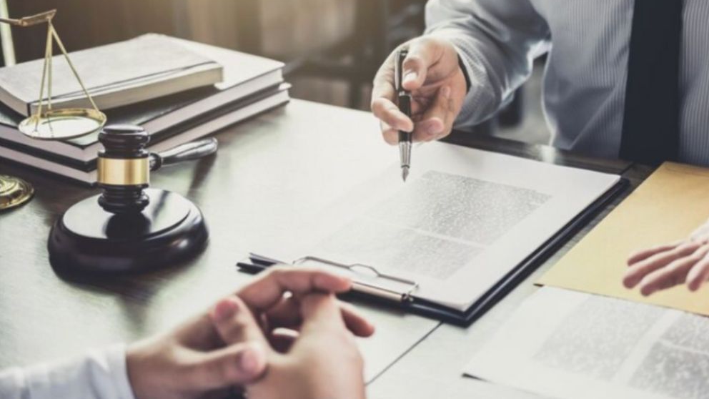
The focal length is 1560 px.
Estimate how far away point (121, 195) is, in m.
1.522
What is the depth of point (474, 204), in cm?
158.2
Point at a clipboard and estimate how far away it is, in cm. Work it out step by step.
Location: (407, 288)
Endpoints: (243, 271), (627, 185)
Span in pixels = sqrt((627 - 243)**2 + (271 - 185)**2) = 394 px
Physical span ~ 36.0 cm
Depth = focal length * physical span / span in pixels = 1560 * 36.0 / 394 = 142.5 cm
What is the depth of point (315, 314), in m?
1.301
